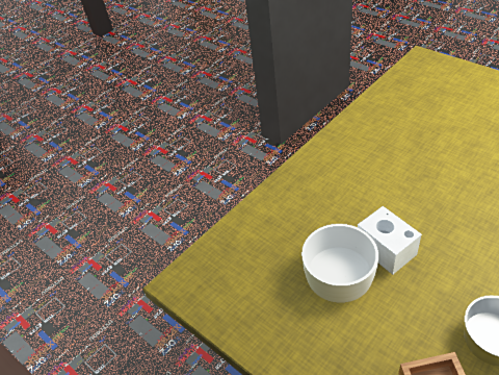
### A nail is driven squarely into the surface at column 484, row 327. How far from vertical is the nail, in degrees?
0 deg

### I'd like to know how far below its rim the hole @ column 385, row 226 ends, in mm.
30 mm

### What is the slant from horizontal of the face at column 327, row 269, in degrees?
0 deg

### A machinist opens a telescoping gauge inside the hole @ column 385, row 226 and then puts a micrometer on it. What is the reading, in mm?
31 mm

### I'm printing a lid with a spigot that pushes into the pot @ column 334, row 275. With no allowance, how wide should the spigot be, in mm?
115 mm

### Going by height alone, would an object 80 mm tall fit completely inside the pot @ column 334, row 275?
No

